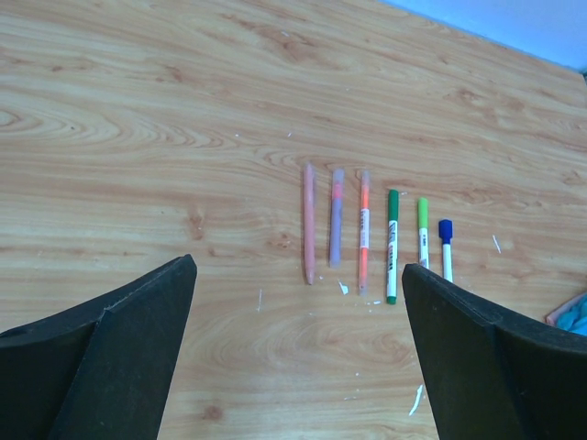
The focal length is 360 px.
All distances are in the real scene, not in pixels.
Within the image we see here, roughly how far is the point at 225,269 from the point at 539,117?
0.64 m

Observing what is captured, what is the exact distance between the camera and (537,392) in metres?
0.06

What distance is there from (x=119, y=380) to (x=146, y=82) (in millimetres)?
373

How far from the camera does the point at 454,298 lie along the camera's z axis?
0.10 metres

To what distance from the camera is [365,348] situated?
37.1 centimetres

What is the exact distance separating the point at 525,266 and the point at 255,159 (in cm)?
40.2

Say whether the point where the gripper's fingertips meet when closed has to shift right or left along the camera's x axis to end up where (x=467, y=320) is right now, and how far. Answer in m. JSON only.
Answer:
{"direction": "right", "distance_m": 0.043}

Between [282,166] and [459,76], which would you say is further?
[459,76]

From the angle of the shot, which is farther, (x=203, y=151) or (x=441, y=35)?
(x=441, y=35)

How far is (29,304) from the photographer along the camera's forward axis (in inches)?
11.10

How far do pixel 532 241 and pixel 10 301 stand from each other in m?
0.62

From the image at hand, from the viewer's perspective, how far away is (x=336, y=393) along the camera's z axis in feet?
1.13

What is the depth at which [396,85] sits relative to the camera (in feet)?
1.74

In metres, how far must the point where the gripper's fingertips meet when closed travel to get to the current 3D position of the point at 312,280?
0.23

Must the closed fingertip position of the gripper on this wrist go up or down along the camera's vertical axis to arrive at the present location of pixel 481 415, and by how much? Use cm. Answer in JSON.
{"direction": "down", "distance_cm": 2.7}

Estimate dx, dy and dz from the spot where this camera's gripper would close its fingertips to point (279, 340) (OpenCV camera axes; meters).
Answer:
(-0.018, 0.094, 0.193)

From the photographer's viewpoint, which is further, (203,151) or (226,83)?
(226,83)

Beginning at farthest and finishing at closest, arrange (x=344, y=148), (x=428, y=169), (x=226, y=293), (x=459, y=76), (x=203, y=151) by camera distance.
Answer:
(x=459, y=76) → (x=428, y=169) → (x=344, y=148) → (x=203, y=151) → (x=226, y=293)

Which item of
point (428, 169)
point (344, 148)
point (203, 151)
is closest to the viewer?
point (203, 151)

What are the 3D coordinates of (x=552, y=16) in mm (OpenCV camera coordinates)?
(473, -386, 662)

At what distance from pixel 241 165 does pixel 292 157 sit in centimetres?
6.3

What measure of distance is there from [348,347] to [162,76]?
35.5 cm

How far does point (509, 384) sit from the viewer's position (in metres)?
0.07

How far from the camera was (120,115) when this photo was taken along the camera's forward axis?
363mm

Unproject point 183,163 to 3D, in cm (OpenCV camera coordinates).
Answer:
(-11.9, -6.2, 37.0)

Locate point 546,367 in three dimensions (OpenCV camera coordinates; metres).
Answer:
(0.043, 0.025, 0.061)

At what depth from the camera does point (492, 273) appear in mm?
472
